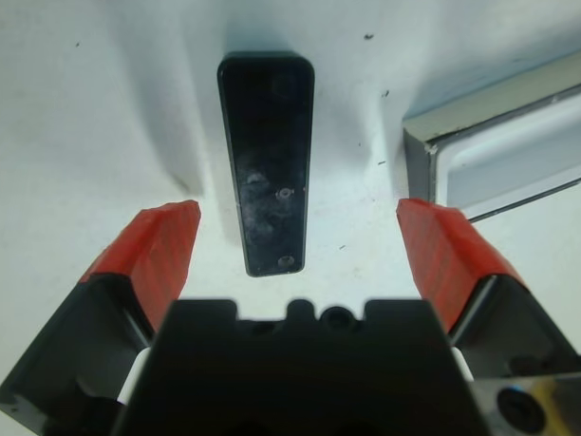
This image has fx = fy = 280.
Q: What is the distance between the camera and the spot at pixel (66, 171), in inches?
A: The camera is 4.1 inches from the spot at pixel (66, 171).
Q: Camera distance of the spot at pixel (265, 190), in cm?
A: 10.4 centimetres.
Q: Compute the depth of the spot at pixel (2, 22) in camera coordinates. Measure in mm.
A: Approximately 76 millimetres.
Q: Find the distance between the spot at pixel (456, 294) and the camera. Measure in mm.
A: About 79 millimetres from the camera.
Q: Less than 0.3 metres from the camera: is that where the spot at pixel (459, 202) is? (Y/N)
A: Y
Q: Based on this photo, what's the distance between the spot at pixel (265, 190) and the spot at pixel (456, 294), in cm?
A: About 7.0 centimetres apart.
